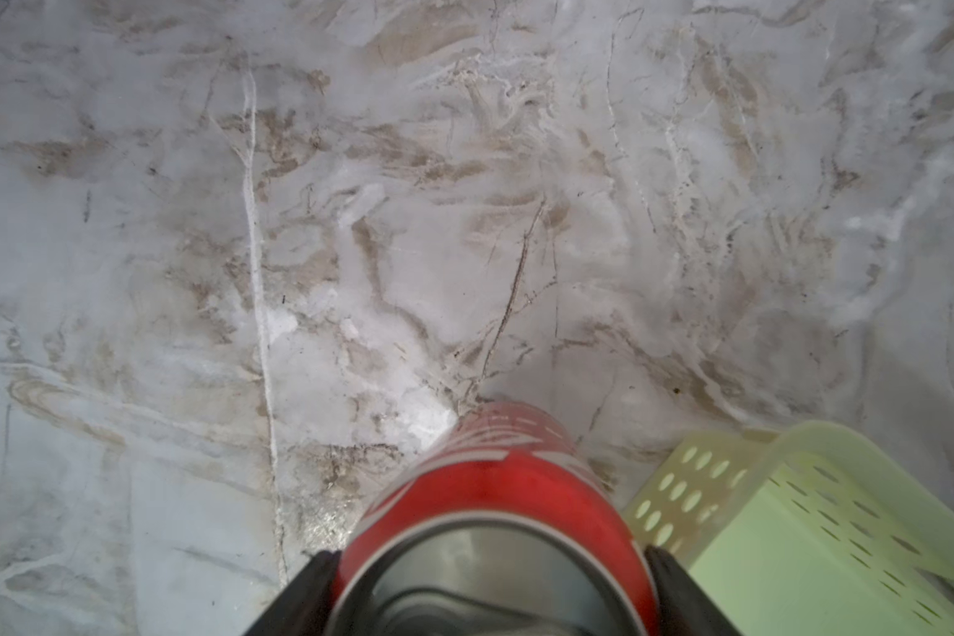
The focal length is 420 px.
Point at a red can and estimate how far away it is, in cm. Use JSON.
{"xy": [496, 591], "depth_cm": 6.6}
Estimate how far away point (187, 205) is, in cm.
23.0
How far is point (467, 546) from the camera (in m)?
0.07
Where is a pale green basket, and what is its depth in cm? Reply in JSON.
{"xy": [802, 529], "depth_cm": 19.0}
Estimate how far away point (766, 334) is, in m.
0.20
